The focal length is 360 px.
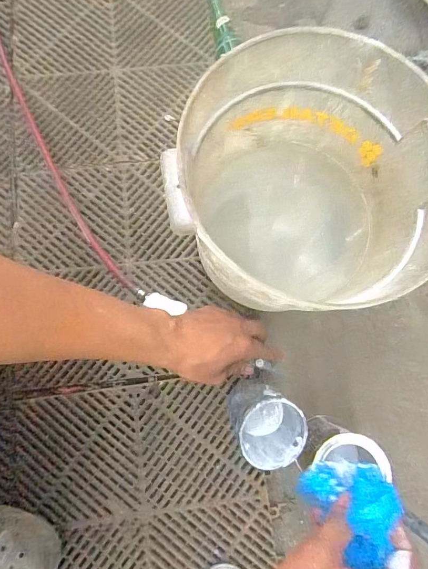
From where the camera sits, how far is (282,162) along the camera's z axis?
598mm

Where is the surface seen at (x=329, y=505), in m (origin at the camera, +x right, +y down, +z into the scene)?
(0.103, 0.197, 0.323)

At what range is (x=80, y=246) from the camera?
26.04 inches

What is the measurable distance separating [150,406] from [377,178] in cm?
51.1

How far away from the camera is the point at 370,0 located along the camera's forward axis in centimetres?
74.8

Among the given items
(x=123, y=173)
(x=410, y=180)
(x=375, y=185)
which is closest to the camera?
(x=410, y=180)

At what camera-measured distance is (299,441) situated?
16.91 inches

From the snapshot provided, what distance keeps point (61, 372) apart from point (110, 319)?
1.137 ft

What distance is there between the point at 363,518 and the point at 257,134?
0.501 meters

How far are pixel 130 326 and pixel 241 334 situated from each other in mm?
137

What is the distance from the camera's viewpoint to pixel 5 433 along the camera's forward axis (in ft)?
2.003

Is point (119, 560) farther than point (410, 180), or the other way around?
point (119, 560)

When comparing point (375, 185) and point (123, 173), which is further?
point (123, 173)

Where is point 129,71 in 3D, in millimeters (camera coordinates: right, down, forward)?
(-168, -429, 713)

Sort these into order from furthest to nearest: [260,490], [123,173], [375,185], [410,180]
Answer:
1. [123,173]
2. [260,490]
3. [375,185]
4. [410,180]

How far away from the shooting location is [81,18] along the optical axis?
0.729m

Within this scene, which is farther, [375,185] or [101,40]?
[101,40]

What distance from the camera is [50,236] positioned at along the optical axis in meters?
0.663

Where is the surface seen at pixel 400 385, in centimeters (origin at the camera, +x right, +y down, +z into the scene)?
(32.8, 17.7, 62.3)

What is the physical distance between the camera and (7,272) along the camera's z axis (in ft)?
0.921

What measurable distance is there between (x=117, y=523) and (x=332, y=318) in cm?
48.7

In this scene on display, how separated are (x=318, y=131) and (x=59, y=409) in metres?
0.615

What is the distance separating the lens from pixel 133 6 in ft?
2.395
